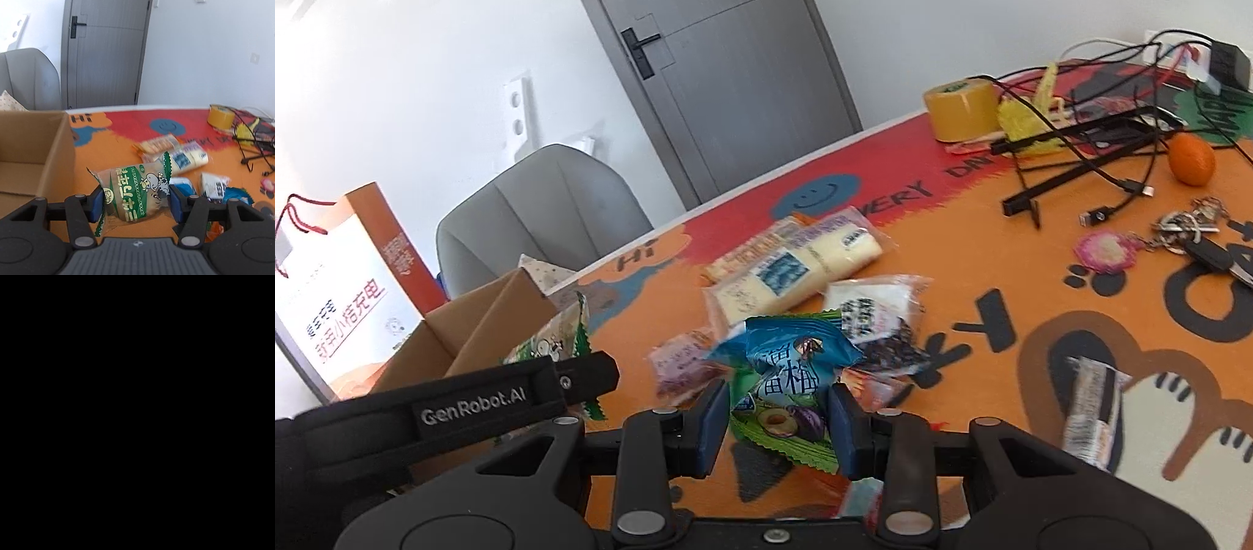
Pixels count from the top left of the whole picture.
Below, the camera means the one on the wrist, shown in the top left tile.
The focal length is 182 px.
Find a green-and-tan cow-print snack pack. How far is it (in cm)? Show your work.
Pixel: (134, 189)
Edges: (130, 166), (144, 218)
Span in the image = sqrt((144 - 130)**2 + (218 - 166)**2) = 54 px
Real span ~ 4.1 cm
Depth = focal length * real span / span in the image = 182 * 4.1 / 54 = 13.8 cm
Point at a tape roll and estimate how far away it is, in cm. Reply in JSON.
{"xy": [221, 117], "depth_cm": 47.2}
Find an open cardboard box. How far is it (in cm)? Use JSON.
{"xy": [5, 152], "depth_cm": 24.5}
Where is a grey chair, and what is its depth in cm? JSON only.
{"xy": [18, 80], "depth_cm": 67.3}
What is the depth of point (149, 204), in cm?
12.7
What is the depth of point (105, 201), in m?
0.12
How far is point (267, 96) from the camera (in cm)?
65.2
